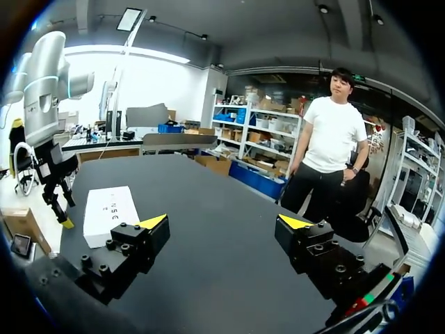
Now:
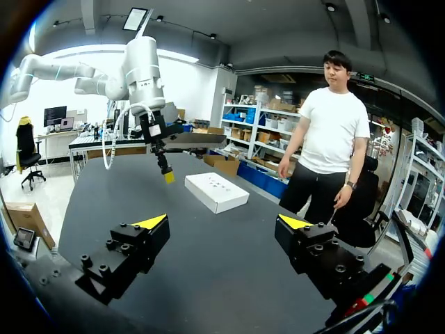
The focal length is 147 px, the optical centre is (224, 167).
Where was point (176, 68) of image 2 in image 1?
[167, 69]
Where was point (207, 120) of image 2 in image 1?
[198, 121]
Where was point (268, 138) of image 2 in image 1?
[259, 137]
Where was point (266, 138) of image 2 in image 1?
[257, 137]
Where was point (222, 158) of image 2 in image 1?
[213, 158]
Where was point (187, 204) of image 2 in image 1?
[186, 204]
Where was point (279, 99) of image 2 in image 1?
[269, 99]
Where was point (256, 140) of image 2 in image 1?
[247, 140]
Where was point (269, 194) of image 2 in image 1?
[262, 193]
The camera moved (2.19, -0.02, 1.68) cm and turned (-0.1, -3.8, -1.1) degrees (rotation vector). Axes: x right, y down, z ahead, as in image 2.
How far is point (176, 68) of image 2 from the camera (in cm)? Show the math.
Same point in image 1: (167, 69)
Lens distortion: too large to triangulate
Depth by eye ≈ 296.7 cm
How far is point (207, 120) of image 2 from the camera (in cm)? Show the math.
Same point in image 1: (198, 121)
Lens distortion: small
With the camera's turn undone = (198, 121) rotated by (0.1, 3.8, 1.1) degrees = (209, 121)
Disparity in x = 209 − 207 = 2 px, too small to triangulate
Depth by eye ≈ 374.1 cm
